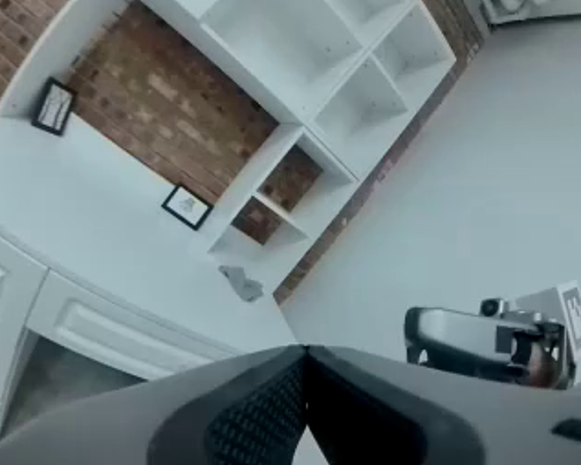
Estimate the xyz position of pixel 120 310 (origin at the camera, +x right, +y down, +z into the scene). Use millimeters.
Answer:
(-295, 139, 437)

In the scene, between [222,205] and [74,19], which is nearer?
[74,19]

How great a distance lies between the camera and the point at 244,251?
113.4cm

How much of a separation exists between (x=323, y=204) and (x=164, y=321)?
701 mm

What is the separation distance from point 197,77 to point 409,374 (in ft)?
3.597

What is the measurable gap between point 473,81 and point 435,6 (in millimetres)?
463

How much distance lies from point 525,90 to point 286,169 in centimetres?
116.6

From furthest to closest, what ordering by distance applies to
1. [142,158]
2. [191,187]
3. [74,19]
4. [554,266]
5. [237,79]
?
[191,187], [142,158], [237,79], [554,266], [74,19]

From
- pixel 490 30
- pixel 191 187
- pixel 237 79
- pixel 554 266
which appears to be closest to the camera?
pixel 554 266

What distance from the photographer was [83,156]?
760 mm

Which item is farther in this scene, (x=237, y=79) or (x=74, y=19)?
(x=237, y=79)

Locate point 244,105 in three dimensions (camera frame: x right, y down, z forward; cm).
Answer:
(-18.1, -49.3, 100.2)

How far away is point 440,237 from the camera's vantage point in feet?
3.109

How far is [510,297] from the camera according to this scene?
681mm

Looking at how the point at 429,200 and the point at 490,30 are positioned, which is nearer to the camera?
the point at 429,200

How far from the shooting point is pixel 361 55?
77.6cm

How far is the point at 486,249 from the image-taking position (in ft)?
2.631

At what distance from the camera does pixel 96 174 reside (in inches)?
28.80

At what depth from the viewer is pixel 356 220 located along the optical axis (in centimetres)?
131.1

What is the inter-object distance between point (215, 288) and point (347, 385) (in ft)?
2.259

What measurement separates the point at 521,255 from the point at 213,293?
913 millimetres

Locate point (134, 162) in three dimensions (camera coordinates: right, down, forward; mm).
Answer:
(-545, -239, 880)

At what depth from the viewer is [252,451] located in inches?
2.87
